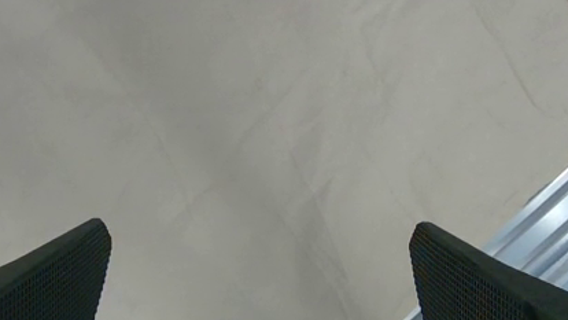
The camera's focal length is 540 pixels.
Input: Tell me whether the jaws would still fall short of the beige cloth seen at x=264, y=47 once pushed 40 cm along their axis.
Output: nope
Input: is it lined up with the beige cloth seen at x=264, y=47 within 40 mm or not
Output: nope
